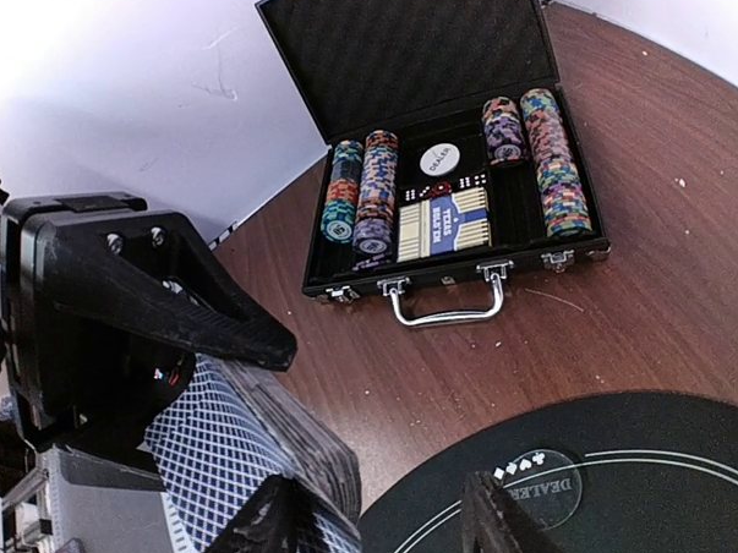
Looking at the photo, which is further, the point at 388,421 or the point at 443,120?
the point at 443,120

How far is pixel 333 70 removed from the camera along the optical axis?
1.475 feet

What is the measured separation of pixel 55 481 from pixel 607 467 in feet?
2.769

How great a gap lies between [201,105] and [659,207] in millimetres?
563

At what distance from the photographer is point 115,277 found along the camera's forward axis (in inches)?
3.83

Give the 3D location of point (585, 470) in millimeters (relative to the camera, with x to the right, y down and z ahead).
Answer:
(158, 142, 253)

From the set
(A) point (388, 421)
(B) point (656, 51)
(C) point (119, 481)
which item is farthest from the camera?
(B) point (656, 51)

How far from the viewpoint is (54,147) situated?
17.83 inches

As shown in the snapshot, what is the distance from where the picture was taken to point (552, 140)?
348mm

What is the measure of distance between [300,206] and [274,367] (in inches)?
17.70

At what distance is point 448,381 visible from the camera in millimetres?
340

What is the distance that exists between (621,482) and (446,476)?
13.7 cm

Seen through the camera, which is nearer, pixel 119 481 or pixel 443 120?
pixel 119 481

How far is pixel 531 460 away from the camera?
0.274 m

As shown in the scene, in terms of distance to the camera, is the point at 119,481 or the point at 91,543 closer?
the point at 119,481

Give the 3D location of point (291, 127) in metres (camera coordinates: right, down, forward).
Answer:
(-0.115, -0.222, 0.587)

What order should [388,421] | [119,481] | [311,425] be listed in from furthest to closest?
[388,421], [119,481], [311,425]

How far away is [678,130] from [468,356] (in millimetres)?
323

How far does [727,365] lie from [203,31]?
2.141ft

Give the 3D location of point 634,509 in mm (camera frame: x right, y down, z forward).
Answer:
(188, 166, 221)

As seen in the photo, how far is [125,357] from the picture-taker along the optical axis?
0.483 feet

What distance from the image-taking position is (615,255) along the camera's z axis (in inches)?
12.47

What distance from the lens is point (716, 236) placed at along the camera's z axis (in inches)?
10.70
